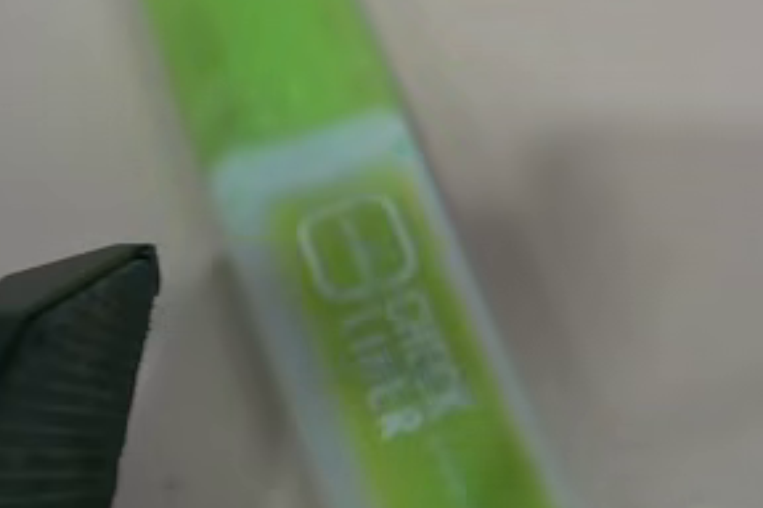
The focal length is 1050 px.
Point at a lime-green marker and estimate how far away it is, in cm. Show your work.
Location: (401, 395)
Endpoints: (288, 410), (494, 332)
Span in pixels = √((494 - 288)² + (410 - 332)²) = 220 px
Real span ≈ 2.2 cm
Distance from the camera = focal length × real span / span in pixels = 1050 × 2.2 / 220 = 10.5 cm
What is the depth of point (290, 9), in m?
0.121
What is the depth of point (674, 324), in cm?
12.3
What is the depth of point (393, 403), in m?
0.104
